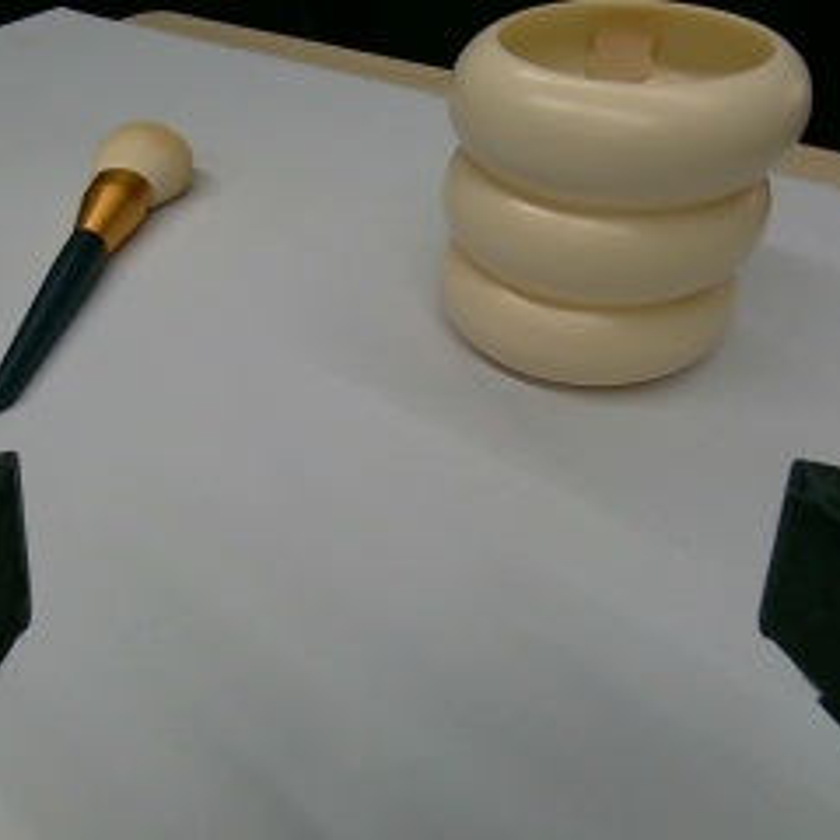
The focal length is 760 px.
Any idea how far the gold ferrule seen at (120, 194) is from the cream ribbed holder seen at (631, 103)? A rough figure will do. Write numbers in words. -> Twenty-two centimetres
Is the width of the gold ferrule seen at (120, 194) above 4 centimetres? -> No
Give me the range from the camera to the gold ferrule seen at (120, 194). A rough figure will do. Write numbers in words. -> Thirty-four centimetres
